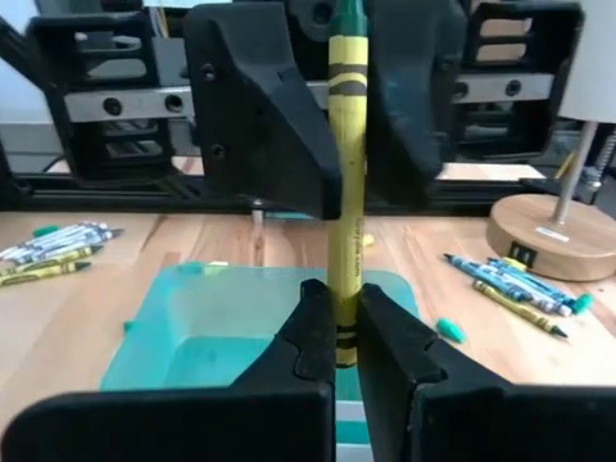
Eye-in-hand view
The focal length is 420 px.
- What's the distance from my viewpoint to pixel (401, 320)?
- Approximately 8.2 centimetres.
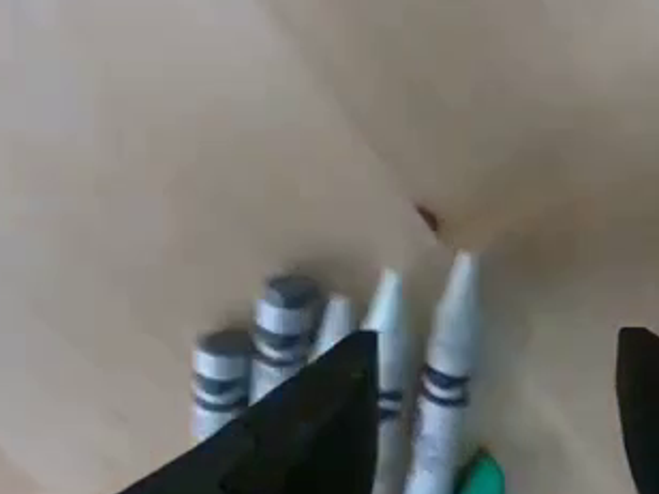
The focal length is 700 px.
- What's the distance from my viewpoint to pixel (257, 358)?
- Approximately 12.3 centimetres.
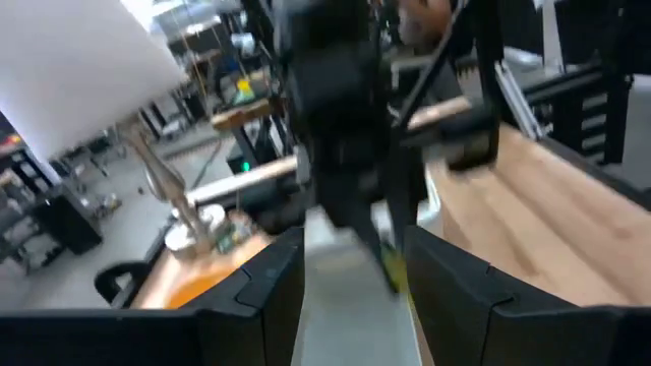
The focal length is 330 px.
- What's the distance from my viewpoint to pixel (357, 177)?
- Approximately 21.6 centimetres.
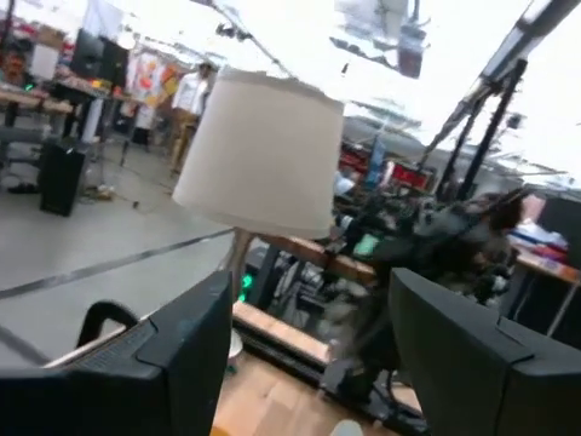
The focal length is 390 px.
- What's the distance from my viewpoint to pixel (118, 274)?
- Approximately 268.6 centimetres.
